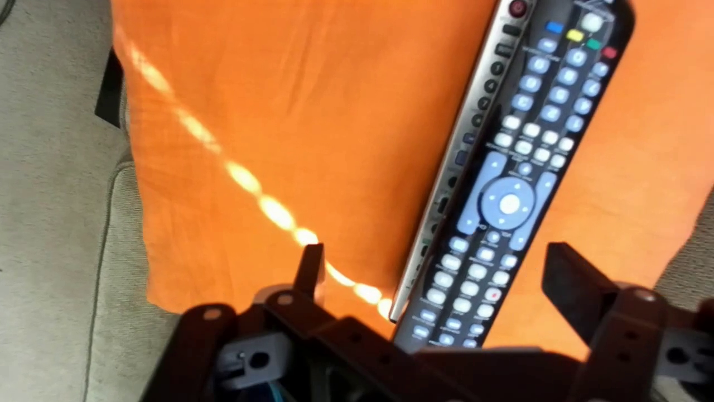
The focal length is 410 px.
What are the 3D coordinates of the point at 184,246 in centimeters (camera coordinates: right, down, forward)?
(-11.9, 2.9, 27.8)

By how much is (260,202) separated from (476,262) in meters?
0.126

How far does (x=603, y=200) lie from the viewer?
241mm

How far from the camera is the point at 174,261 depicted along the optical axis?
0.298 metres

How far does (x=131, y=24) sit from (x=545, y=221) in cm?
25.8

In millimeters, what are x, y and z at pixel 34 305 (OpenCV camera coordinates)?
(-868, 269, 1093)

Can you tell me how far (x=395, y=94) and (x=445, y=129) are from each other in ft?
0.108

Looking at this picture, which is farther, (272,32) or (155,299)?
(155,299)

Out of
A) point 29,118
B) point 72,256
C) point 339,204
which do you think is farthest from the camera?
point 72,256

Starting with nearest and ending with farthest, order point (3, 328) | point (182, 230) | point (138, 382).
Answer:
point (182, 230)
point (138, 382)
point (3, 328)

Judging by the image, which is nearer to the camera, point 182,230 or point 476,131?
point 476,131

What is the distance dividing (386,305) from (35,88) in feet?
3.305

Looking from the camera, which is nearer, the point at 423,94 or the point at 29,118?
the point at 423,94

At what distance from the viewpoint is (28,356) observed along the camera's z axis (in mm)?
1156

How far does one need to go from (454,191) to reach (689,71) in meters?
0.143

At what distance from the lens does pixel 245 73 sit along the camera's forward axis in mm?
215

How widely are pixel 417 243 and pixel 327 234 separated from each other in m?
0.054

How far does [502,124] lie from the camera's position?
0.622 ft

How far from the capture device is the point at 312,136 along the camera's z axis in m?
0.224

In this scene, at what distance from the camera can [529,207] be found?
0.198m

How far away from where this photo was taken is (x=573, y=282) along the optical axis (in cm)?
13.7

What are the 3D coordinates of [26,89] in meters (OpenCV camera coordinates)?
(-0.726, -0.250, 0.893)

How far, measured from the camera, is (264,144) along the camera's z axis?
0.748 feet
